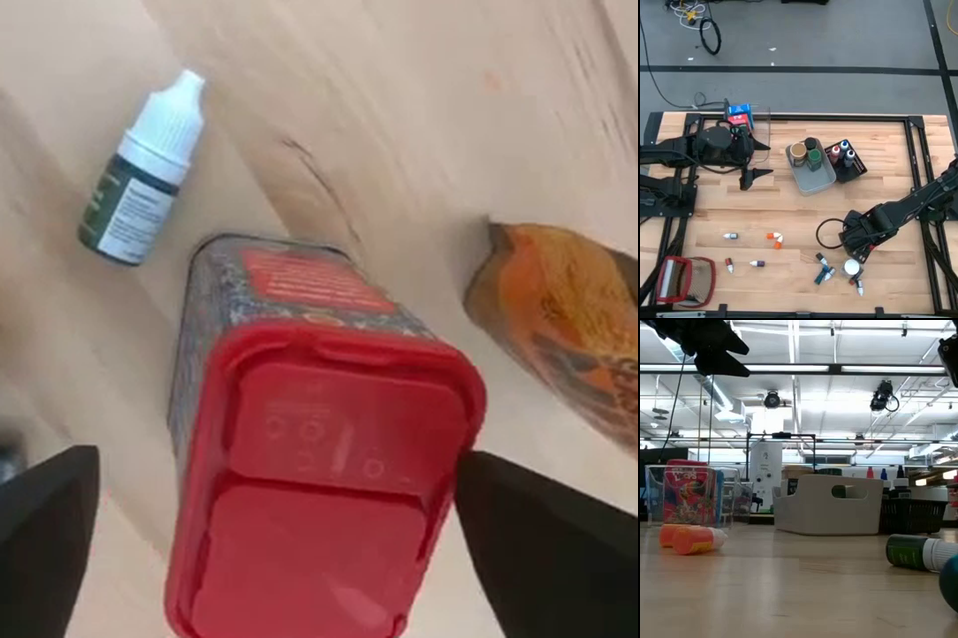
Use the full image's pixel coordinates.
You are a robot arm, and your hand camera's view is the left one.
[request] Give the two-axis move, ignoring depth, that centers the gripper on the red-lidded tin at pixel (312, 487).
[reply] 0.4 cm right; 0.3 cm down
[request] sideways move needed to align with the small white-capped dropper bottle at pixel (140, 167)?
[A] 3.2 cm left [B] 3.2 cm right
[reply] A
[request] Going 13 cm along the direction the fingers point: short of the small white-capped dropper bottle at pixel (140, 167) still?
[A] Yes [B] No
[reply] B
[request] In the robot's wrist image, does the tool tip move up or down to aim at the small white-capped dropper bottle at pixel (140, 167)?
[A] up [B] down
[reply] A
